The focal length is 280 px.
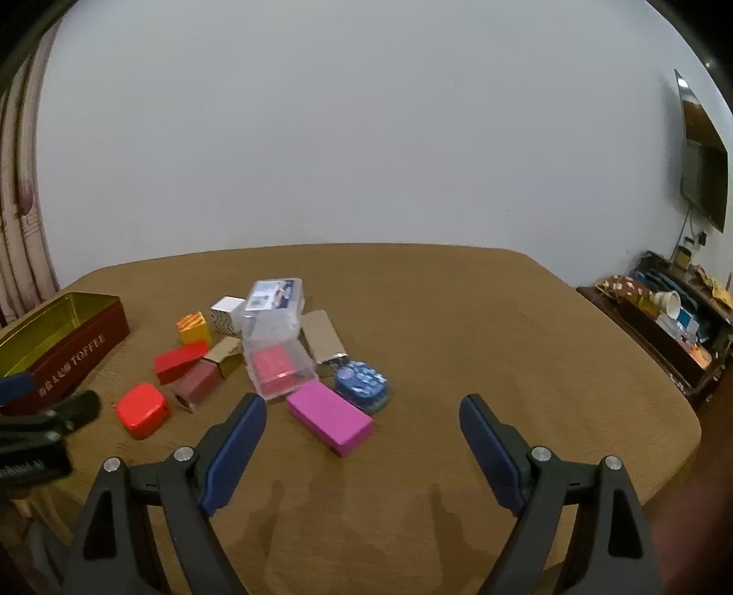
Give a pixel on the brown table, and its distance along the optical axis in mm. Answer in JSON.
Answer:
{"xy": [504, 343], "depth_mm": 281}

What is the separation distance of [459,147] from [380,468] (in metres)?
0.607

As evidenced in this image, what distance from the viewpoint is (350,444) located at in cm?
17.2

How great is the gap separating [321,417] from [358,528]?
0.269 feet

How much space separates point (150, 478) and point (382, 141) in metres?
0.610

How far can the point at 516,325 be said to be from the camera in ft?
1.020

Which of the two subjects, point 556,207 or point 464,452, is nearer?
point 464,452

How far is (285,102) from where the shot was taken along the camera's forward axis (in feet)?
1.478

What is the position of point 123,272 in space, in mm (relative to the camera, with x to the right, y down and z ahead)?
(-591, -98, 503)

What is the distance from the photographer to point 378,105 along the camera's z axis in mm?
463

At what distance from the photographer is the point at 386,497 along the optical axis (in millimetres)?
145

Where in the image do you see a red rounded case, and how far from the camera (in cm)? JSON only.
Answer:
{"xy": [142, 409], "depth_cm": 16.6}

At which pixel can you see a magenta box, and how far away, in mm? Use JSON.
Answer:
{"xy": [330, 419], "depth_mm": 184}

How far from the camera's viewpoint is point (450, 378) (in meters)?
0.238

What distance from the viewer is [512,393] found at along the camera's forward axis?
215 millimetres

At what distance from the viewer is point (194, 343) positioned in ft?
0.843

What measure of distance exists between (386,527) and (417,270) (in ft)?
1.262

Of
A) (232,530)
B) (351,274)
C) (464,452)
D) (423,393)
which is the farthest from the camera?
(351,274)

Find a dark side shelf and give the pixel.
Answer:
(648, 327)

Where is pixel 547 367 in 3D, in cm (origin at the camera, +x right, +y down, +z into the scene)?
(19.1, 5.7, 24.1)

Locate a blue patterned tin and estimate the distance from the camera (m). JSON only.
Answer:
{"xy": [361, 380], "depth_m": 0.213}

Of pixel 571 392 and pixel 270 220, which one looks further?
pixel 270 220
